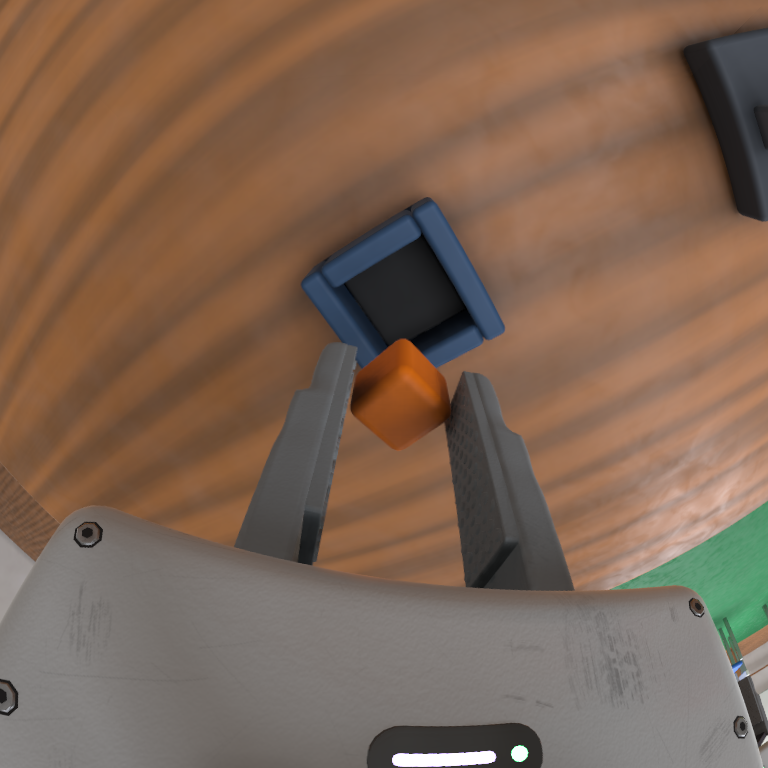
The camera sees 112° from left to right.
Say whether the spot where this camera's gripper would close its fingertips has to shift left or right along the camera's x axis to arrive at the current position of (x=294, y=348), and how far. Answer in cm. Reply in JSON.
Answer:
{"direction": "left", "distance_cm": 5.9}

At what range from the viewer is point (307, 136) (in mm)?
163

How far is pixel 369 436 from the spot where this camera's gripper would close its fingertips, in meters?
0.117

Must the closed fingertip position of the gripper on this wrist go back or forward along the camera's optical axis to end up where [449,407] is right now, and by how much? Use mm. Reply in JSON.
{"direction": "back", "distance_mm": 19}

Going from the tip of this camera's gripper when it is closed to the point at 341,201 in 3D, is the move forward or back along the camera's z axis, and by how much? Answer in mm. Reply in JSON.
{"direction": "forward", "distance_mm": 35}

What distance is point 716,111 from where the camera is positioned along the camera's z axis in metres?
0.123

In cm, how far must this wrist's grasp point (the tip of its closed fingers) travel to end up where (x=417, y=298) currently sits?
6.2

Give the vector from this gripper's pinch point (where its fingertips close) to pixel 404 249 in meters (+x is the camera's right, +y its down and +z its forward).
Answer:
(0.003, -0.059, 0.036)

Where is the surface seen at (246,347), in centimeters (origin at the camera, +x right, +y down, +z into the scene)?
(-8.2, -2.2, 22.5)

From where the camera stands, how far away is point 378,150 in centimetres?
16.7

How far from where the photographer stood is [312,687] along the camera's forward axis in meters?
0.031

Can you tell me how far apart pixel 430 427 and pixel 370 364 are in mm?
31

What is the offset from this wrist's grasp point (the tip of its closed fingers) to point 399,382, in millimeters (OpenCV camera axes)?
(-2, 5, -27)

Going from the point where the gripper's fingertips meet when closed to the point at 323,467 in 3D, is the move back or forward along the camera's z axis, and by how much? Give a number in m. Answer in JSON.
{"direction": "back", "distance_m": 0.068}

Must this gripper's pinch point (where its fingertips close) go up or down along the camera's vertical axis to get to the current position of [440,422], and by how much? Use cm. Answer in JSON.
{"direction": "down", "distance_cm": 1.8}

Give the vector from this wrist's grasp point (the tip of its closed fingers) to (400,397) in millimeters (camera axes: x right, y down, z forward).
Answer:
(-2, 10, -24)

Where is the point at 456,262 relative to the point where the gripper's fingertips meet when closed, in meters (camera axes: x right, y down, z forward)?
(0.025, -0.047, 0.019)

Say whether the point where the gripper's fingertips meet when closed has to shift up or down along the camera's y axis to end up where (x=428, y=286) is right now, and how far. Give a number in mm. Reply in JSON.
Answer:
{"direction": "up", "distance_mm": 43}

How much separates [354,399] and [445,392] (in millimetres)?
31

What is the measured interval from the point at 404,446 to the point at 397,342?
0.036 m
